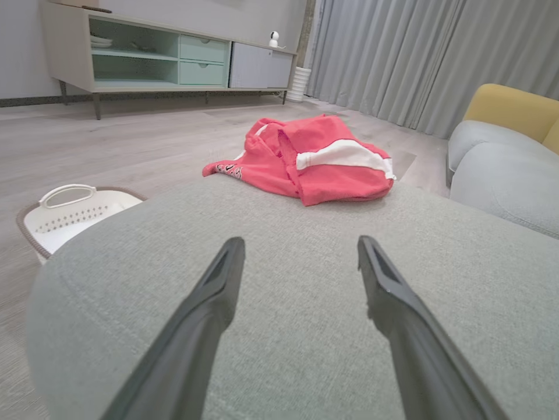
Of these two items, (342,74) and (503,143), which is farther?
(342,74)

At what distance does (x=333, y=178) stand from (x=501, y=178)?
72.0 cm

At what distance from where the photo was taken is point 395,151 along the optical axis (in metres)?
2.228

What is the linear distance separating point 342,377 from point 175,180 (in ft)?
3.622

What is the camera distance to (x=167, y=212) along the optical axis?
31.0 cm

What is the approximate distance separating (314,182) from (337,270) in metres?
0.132

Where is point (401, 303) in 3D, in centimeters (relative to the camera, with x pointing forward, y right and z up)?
(7.2, 3.2, -2.5)

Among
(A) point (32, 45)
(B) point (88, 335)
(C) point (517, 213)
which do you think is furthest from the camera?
(A) point (32, 45)

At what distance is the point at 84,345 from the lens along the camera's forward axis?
0.205 meters

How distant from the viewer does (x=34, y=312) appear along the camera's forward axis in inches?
9.44

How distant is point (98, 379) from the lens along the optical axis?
0.191 m

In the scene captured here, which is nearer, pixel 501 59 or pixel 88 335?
pixel 88 335

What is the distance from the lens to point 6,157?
1.079m

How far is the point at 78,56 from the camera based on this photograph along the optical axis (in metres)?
1.433

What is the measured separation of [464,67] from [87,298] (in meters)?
3.879

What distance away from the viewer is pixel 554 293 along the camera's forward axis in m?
0.254

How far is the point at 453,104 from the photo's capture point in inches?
123.95

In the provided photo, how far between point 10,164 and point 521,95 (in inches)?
130.03

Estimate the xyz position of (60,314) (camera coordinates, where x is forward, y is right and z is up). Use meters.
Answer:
(0.225, -0.171, -0.081)

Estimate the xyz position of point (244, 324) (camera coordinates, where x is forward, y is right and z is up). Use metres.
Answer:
(0.202, -0.024, -0.082)

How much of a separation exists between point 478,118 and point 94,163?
290.7 cm

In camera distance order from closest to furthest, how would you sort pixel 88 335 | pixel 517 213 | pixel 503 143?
1. pixel 88 335
2. pixel 517 213
3. pixel 503 143
